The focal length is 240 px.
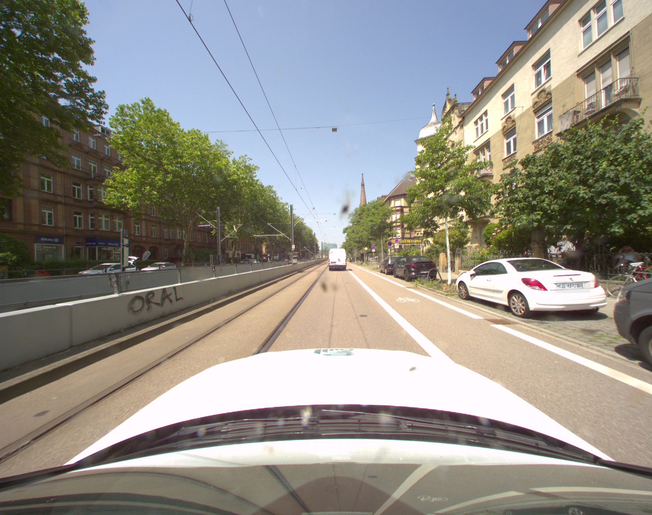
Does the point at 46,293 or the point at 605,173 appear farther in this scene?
the point at 46,293

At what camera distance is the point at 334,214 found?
5094cm

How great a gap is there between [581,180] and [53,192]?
4572 cm

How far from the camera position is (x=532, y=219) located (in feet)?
29.4

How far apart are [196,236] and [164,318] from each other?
192 feet

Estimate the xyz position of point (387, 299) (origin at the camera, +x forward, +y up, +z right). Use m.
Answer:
(8.76, -1.54, 2.05)

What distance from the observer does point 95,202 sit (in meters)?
31.6

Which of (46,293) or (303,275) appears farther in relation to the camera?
(303,275)

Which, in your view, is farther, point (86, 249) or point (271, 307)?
point (86, 249)

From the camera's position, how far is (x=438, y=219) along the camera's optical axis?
11773 millimetres

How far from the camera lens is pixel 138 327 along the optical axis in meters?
5.22

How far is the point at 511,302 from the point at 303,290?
25.7 feet

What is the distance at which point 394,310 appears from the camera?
6943mm

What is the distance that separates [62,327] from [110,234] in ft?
130

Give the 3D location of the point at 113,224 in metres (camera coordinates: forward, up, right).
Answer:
(35.25, 4.54, -31.37)

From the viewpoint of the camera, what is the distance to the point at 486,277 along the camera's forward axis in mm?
7173

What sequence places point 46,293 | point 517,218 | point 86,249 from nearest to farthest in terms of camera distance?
point 517,218 → point 46,293 → point 86,249

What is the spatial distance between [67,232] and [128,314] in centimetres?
3673

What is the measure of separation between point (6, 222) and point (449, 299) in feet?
130

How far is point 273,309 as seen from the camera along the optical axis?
7306mm

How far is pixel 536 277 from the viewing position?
5.65 metres

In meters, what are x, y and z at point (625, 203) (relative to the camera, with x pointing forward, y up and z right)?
(7.07, 1.51, 8.54)

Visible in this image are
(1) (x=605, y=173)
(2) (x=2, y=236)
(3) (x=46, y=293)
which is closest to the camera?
(1) (x=605, y=173)
